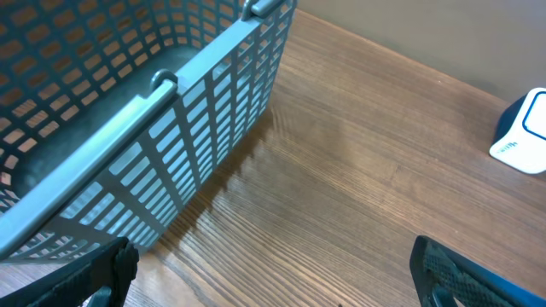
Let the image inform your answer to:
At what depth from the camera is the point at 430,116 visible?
546 millimetres

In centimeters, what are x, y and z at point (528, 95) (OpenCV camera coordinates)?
(44.7, -10.3, 47.9)

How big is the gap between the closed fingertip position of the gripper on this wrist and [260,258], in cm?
31.5

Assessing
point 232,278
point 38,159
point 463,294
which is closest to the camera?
point 463,294

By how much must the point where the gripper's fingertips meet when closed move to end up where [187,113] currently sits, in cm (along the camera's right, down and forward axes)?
(-7.1, -6.7, 13.6)

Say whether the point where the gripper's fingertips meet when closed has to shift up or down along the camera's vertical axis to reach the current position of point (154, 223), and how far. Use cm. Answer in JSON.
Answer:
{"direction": "down", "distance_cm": 4.7}

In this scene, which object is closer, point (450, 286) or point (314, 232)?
point (450, 286)

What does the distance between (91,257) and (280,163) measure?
0.394m

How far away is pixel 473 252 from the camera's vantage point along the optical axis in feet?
1.373

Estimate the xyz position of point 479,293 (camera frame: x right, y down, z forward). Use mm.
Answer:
(48, 33, 64)

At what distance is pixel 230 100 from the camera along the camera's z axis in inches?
11.67

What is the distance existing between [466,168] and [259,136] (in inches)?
14.78

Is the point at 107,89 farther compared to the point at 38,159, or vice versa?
the point at 107,89

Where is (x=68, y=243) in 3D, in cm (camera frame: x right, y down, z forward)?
(-14.6, 6.4, 19.5)

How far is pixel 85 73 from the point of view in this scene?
41.9 centimetres

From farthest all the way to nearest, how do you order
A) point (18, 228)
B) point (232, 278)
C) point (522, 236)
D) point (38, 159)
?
point (522, 236)
point (38, 159)
point (232, 278)
point (18, 228)

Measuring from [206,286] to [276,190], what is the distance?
0.554 feet

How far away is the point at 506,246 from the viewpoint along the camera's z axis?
0.428 metres

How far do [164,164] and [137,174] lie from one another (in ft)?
0.108

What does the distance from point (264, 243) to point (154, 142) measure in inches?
9.64

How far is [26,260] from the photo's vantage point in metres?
0.179

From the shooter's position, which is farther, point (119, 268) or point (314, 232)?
point (314, 232)

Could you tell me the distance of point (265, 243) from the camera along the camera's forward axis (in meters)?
0.400

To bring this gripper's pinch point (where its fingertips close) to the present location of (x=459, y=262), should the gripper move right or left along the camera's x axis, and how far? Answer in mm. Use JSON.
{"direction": "right", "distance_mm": 51}

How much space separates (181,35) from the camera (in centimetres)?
50.9

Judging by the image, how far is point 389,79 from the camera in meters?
0.586

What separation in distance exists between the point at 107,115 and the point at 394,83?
0.549 m
